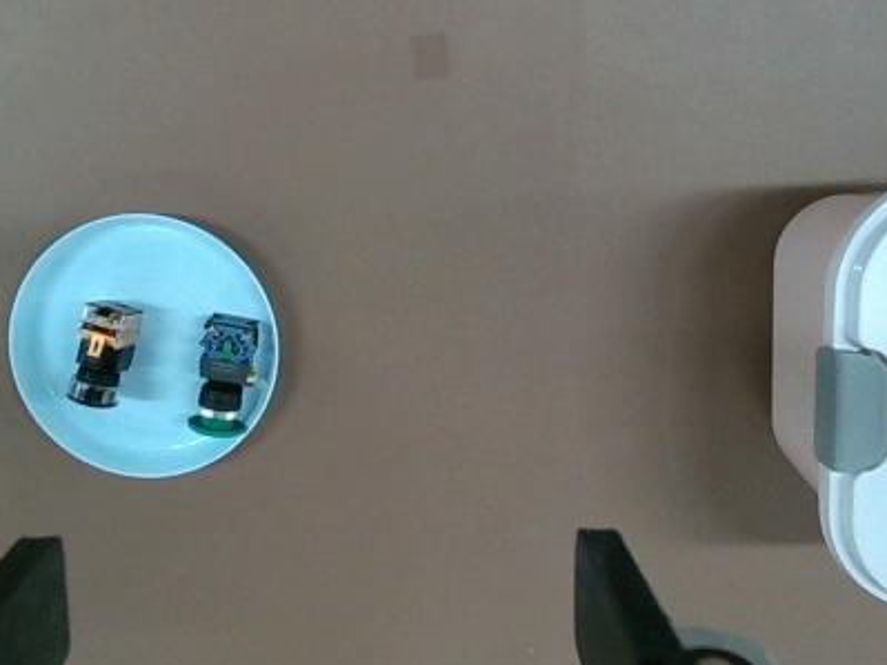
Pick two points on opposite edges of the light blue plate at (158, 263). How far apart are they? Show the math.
Physical size ≈ 18.4 cm
Opposite edges: (143, 214), (143, 477)
Size in pixels = 477 − 214 = 263 px
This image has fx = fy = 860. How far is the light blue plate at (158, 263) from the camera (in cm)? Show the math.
Distance = focal length × physical size ÷ size in pixels = 860 × 18.4 ÷ 263 = 60.2 cm
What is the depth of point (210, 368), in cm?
57.4
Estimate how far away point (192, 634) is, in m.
0.635
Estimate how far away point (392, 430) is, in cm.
61.0
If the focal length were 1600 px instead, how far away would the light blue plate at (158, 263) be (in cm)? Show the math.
Distance = focal length × physical size ÷ size in pixels = 1600 × 18.4 ÷ 263 = 111.9 cm
